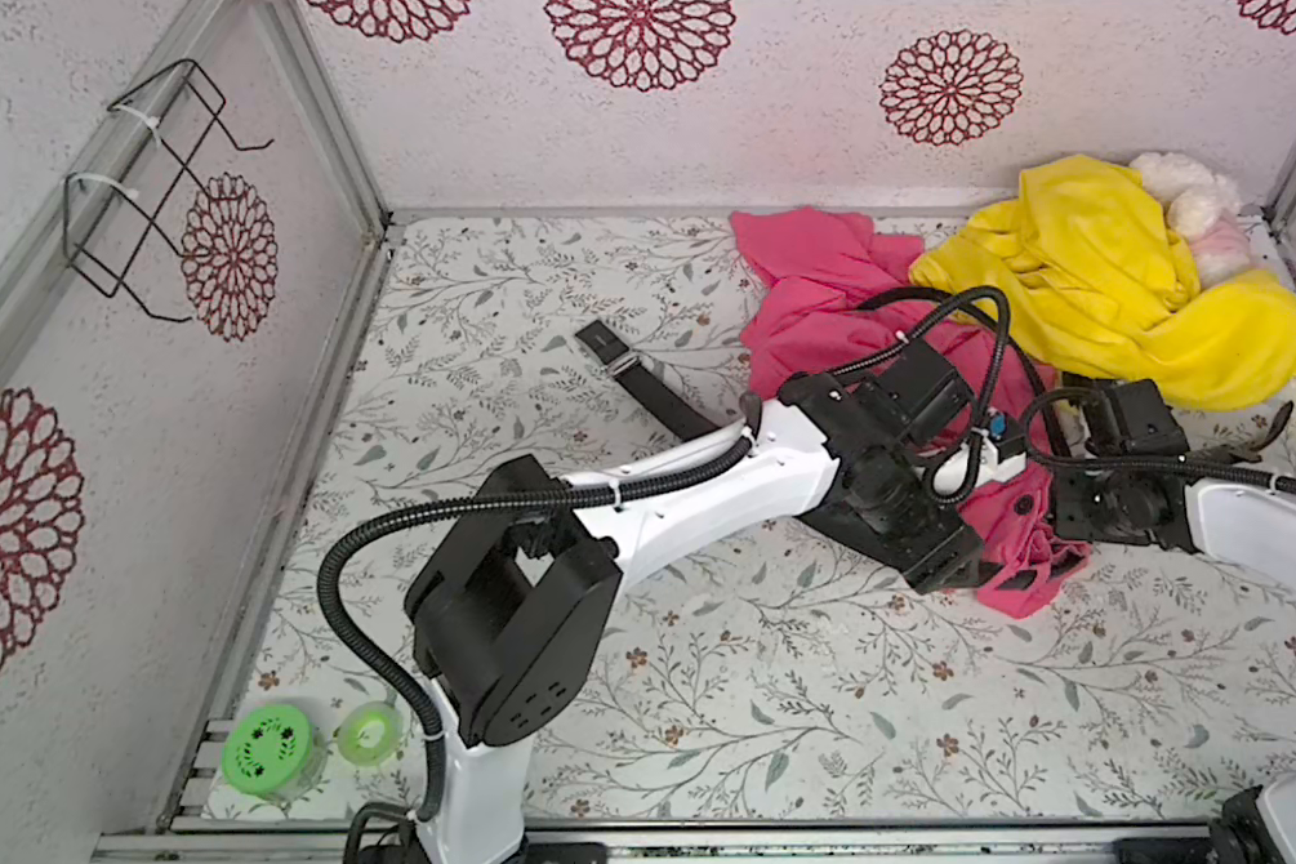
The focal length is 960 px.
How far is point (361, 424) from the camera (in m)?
1.038
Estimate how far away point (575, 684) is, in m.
0.512
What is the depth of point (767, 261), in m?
1.140
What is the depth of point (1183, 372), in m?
0.977
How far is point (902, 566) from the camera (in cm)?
74.9
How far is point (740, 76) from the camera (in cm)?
112.0
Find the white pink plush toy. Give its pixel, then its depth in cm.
(1225, 237), 106.9 cm
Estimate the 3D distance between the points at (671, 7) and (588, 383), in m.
0.425
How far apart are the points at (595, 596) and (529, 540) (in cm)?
7.6
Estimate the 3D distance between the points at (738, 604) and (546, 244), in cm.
53.3
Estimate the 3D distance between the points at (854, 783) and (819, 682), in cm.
8.7
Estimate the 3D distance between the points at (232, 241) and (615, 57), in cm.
44.5
